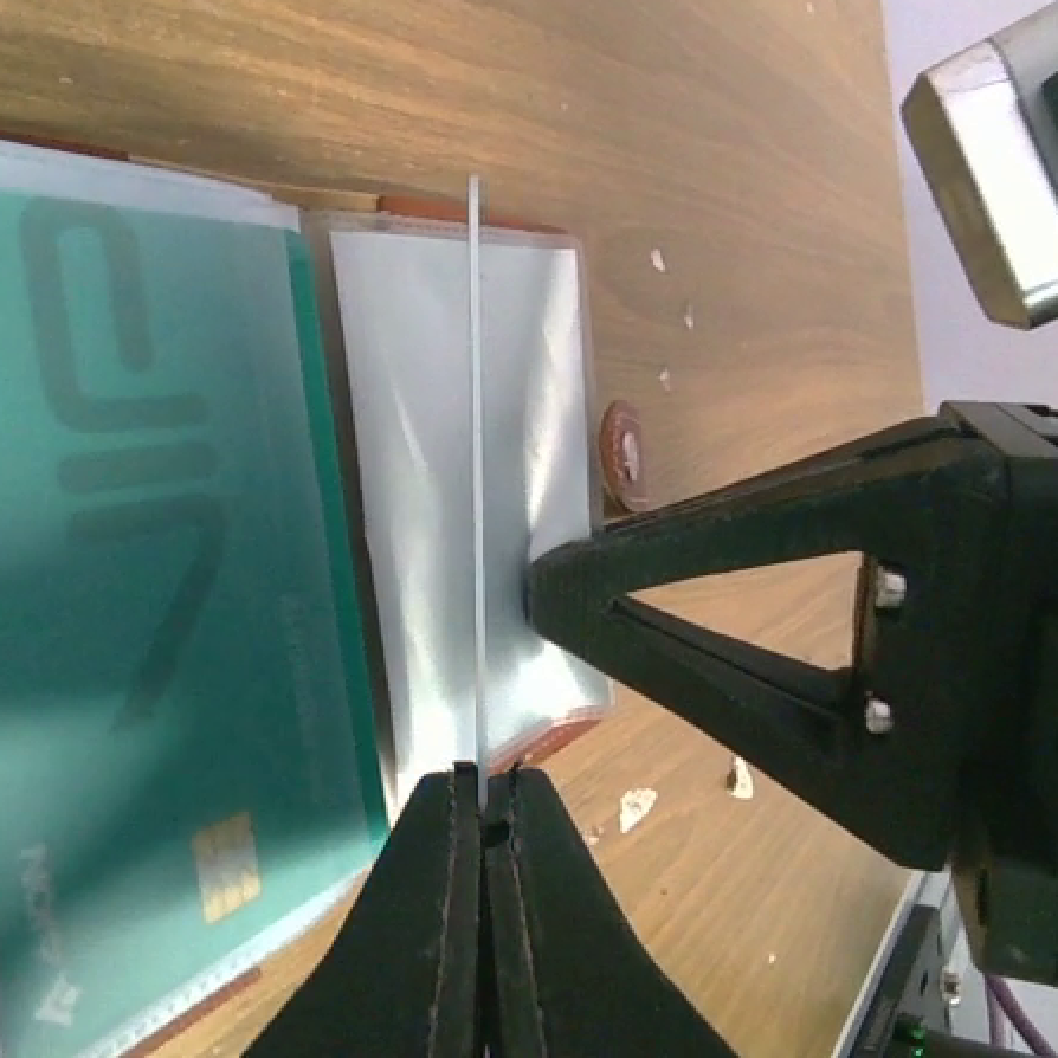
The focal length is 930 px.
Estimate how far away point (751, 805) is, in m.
0.28
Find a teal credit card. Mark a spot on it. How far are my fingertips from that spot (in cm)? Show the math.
Where the fingertips would meet: at (489, 832), depth ≈ 9.5 cm
Teal credit card: at (119, 441), depth ≈ 10.0 cm
Forward = object depth − fingertip depth = 10.0 − 9.5 = 0.5 cm
Right of the fingertips ≈ -4.0 cm
Down from the fingertips ≈ -4.0 cm
Straight-line distance = √(forward² + right² + down²) = √(0.5² + (-4.0)² + (-4.0)²) = 5.7 cm
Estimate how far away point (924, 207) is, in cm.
55.3
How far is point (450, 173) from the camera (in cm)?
17.4
